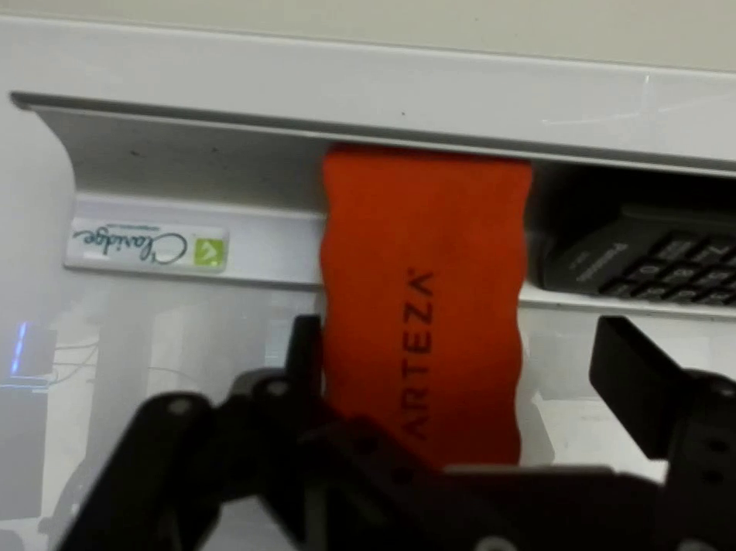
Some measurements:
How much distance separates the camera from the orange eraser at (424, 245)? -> 15.6 cm
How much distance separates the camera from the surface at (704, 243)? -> 16.0 cm
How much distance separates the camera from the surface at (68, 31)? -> 20.4 cm
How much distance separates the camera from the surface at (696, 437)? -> 9.7 cm
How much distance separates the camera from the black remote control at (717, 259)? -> 16.8 cm
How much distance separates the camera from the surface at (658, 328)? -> 20.9 cm
